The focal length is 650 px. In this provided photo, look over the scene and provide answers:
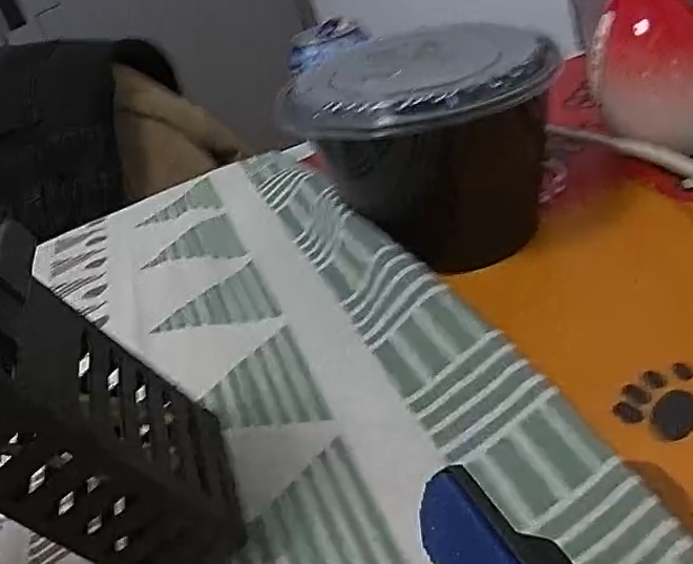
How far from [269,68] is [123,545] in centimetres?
173.6

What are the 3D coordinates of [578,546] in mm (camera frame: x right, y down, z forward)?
(83, 85, 194)

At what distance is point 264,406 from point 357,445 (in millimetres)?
54

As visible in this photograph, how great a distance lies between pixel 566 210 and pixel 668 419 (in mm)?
175

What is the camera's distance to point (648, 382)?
266 millimetres

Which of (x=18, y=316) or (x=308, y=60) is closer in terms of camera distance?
(x=18, y=316)

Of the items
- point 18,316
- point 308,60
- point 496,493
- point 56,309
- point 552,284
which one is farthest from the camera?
point 308,60

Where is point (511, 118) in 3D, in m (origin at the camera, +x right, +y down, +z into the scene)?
(0.086, -0.080, 0.311)

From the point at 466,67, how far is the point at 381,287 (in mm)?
123

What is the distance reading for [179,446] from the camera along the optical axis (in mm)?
217

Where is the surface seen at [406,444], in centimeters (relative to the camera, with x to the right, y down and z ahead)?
(2.6, 6.5, 25.7)

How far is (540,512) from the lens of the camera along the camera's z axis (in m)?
0.210

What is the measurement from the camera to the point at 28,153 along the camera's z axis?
560 millimetres

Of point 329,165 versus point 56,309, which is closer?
point 56,309

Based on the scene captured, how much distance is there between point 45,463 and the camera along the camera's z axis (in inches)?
6.63

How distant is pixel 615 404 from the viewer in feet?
0.853

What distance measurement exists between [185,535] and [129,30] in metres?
1.639

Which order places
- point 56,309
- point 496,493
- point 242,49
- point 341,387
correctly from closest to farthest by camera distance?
1. point 56,309
2. point 496,493
3. point 341,387
4. point 242,49

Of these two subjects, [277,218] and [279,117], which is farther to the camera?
[277,218]

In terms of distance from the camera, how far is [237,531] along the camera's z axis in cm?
21.2

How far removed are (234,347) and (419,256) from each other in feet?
0.374

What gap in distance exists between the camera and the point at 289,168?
486 mm

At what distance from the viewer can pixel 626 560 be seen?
183mm
